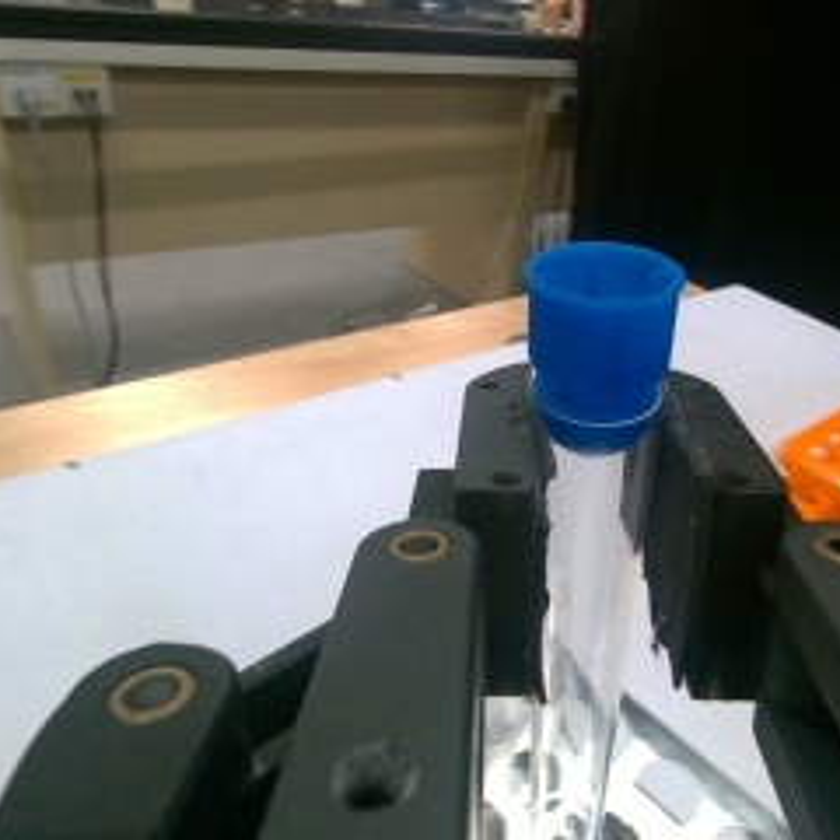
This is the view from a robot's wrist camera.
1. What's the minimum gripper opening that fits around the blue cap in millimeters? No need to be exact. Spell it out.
seventeen millimetres
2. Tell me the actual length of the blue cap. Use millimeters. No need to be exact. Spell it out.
twenty-six millimetres
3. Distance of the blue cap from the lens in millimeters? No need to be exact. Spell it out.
ninety millimetres
